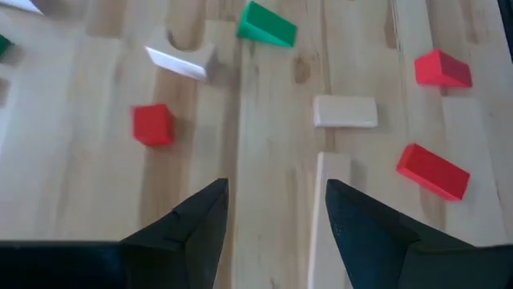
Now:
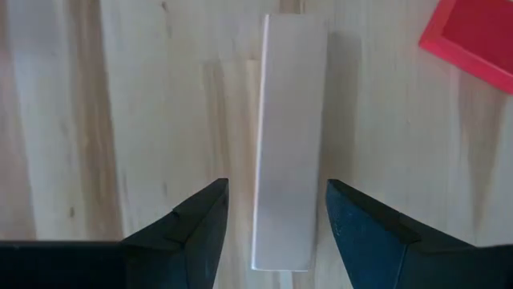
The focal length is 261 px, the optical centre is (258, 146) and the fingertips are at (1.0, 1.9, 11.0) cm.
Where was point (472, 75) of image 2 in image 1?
[425, 188]
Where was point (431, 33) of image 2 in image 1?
[401, 165]
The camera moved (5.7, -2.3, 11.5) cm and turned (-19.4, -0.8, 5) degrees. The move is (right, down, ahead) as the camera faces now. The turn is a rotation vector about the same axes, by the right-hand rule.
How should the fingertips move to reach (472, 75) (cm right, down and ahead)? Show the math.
Match in image 1: (425, 188)
Lens distortion: small
Corrected for the turn = (425, 188) rotated by (19.4, 0.8, -5) degrees = (432, 83)
Disparity in x = 432 - 472 = -40 px
Pixels from centre = 432 - 258 = 174 px
Depth = (focal length * move right - pixels from centre * move ahead) / disparity = (261 * 5.7 - 174 * 11.5) / (-40) = (1487.7 - 2001) / (-40) = -513.3 / (-40) = 12.8 cm
Right of the camera ~ 10.7 cm
Down from the camera ~ -3.6 cm
Offset = (right, down, depth) - fingertips = (10.7, -3.6, 12.8) - (1.0, 1.9, 11.0) = (9.7, -5.5, 1.8) cm
Between the fingers? no
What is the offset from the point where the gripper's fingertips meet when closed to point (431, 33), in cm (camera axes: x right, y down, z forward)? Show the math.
Match in image 1: (401, 165)
Lens distortion: small
Corrected for the turn = (401, 165) rotated by (19.4, 0.8, -5) degrees = (409, 61)
Disparity in y = 61 - 33 = 28 px
Pixels from centre = 61 - 146 = -85 px
Depth = (focal length * move down - pixels from centre * move ahead) / disparity = (261 * (-2.3) - (-85) * 11.5) / 28 = (-600.3 - (-977.5)) / 28 = 377.2 / 28 = 13.5 cm
Right of the camera ~ 9.1 cm
Down from the camera ~ -5.9 cm
Offset = (right, down, depth) - fingertips = (9.1, -5.9, 13.5) - (1.0, 1.9, 11.0) = (8.1, -7.8, 2.5) cm
Between the fingers? no
